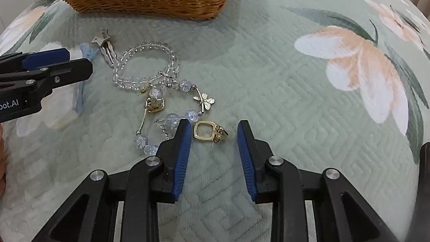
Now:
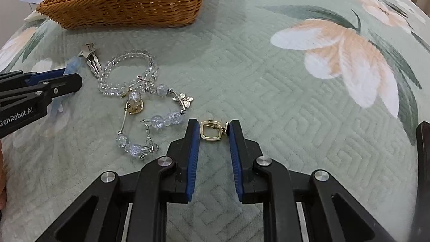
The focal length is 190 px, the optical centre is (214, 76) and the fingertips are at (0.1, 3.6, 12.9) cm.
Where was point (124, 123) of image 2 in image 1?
[143, 122]
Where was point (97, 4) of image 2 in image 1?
out of view
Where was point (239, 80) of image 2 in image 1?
[263, 83]
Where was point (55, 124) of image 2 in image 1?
[64, 115]
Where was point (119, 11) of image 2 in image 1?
out of view
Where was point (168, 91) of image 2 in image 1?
[191, 88]
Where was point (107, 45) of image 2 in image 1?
[123, 33]
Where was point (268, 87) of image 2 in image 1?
[291, 93]
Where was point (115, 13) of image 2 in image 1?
[134, 0]
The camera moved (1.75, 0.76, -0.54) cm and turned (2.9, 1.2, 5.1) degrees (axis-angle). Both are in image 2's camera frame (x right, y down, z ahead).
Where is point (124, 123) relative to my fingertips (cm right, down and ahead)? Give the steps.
In image 1: (143, 122)
Lens distortion: too large to triangulate
Estimated depth ≈ 13.2 cm
Right of the camera ≈ -7.0 cm
Down from the camera ≈ 3.6 cm
From the fingertips = (right, down, depth) − fingertips = (-7.0, 3.6, 13.2) − (0.1, 3.6, 12.9) = (-7.1, 0.0, 0.3) cm
If I closed now, would that point be between the fingertips? no
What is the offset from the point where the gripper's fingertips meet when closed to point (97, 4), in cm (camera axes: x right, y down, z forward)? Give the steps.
In image 1: out of view, so can't triangulate
Estimated depth ≈ 17.7 cm
Right of the camera ≈ -13.6 cm
Down from the camera ≈ -8.4 cm
From the fingertips = (right, down, depth) − fingertips = (-13.6, -8.4, 17.7) − (0.1, 3.6, 12.9) = (-13.7, -12.0, 4.8) cm
If I closed now, would that point be between the fingertips? no
